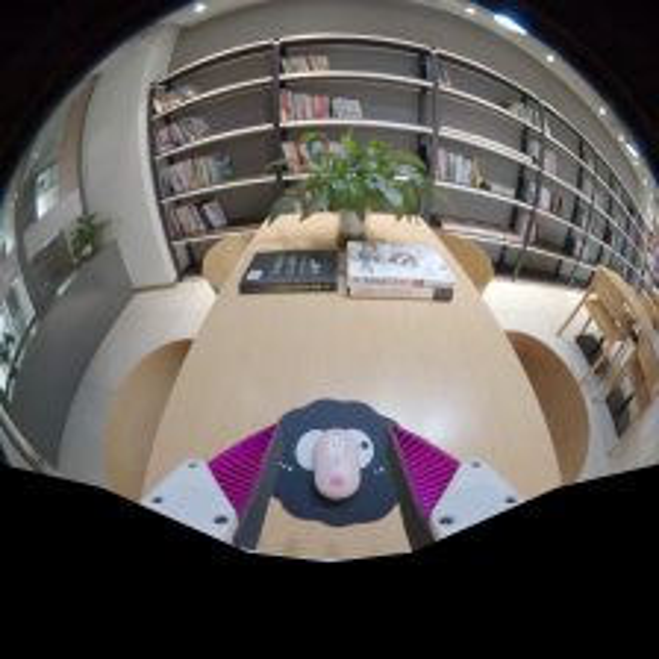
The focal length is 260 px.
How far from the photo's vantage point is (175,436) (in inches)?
13.42

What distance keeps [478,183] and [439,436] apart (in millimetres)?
2195

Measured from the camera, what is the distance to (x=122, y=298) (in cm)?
191.5

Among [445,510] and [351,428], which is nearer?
[445,510]

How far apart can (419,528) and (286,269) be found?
646 millimetres

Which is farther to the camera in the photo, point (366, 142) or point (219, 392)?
point (366, 142)

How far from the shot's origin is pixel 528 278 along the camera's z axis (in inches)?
85.01

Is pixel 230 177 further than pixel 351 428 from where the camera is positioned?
Yes

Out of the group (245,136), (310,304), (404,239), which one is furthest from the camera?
(245,136)

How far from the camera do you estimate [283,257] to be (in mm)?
706

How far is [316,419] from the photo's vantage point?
376mm

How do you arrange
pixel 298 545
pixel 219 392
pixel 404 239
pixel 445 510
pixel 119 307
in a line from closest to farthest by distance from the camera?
pixel 445 510 → pixel 298 545 → pixel 219 392 → pixel 404 239 → pixel 119 307

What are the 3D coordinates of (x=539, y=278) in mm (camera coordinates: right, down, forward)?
(2445, -591, 2192)

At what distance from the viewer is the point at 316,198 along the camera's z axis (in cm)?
62.1

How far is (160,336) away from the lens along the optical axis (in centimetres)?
165.1

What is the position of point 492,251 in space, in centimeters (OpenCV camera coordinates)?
(172.5, -81.9, 224.5)

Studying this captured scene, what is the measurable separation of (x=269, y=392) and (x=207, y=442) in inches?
5.37

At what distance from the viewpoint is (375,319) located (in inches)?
21.68

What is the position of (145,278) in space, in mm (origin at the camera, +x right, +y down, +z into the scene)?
(-1848, -508, 2051)

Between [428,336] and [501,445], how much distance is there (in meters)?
0.27

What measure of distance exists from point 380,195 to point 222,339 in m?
0.50

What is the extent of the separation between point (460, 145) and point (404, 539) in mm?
2457

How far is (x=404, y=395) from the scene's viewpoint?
40.8 centimetres
